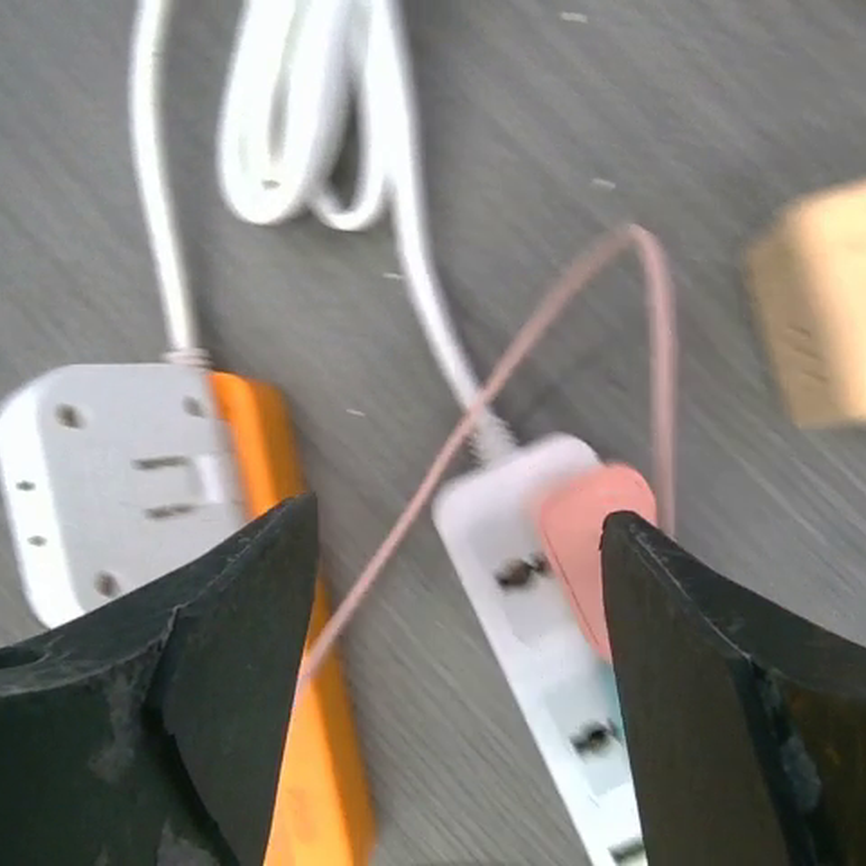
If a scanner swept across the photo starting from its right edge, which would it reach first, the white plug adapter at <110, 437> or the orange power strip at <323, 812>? the orange power strip
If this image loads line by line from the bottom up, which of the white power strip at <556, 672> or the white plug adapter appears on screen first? the white power strip
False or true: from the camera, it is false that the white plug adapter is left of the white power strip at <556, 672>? false
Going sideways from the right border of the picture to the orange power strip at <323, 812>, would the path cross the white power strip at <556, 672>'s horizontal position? yes
